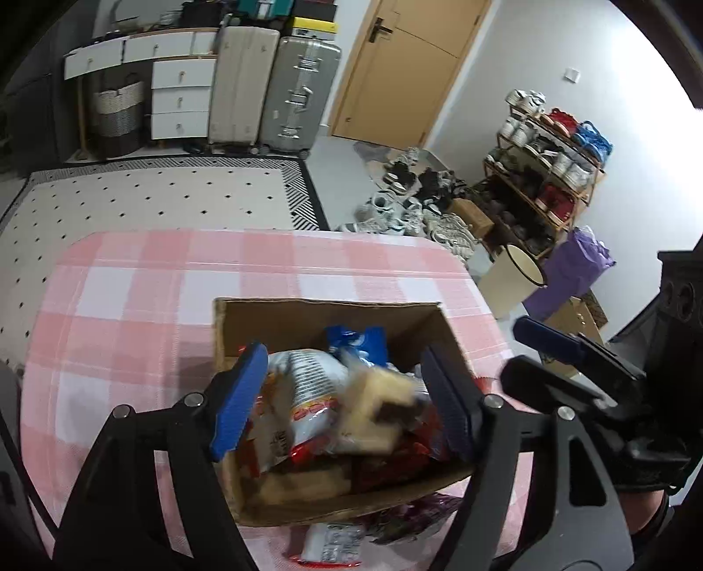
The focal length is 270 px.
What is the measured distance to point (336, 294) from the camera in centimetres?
43.0

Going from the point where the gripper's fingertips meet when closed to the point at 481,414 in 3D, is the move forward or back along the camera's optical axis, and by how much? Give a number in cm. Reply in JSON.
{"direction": "back", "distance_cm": 6.2}

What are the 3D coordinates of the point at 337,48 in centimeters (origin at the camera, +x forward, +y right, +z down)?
(129.1, -4.2, -148.0)

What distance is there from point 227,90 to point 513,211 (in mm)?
2152

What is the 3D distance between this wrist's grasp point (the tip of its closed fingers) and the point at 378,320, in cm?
16.3

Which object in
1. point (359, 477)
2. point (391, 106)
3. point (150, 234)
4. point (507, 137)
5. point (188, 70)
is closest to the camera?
point (359, 477)

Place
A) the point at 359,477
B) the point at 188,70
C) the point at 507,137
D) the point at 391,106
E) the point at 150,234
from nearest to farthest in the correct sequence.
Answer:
the point at 359,477 → the point at 150,234 → the point at 188,70 → the point at 507,137 → the point at 391,106

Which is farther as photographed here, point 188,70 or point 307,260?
point 188,70

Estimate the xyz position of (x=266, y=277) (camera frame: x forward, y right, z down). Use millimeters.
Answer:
(407, -120, 1)

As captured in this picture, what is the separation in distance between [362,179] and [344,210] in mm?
471

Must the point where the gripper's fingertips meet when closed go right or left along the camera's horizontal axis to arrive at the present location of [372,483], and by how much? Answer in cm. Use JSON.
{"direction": "right", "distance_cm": 3.2}

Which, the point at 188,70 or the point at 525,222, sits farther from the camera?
the point at 525,222

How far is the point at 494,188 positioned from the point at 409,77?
4.309 ft

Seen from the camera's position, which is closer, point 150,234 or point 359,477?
point 359,477

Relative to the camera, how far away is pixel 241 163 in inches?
64.48

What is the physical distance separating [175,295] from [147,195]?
133.9 cm

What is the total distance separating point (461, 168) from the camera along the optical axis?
227.3cm

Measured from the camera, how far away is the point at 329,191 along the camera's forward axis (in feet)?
5.581

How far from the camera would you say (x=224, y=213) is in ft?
4.300

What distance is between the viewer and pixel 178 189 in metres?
1.314

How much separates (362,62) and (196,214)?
6.140 feet

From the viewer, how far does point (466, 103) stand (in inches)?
81.24

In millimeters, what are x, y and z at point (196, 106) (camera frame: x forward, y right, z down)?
(1321, -971, -1122)

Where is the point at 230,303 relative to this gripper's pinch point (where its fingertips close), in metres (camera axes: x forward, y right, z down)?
(0.092, -0.099, -0.011)

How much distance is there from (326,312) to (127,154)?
82.50 inches

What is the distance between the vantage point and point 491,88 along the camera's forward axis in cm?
177.2

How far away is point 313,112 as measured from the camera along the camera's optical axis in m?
1.623
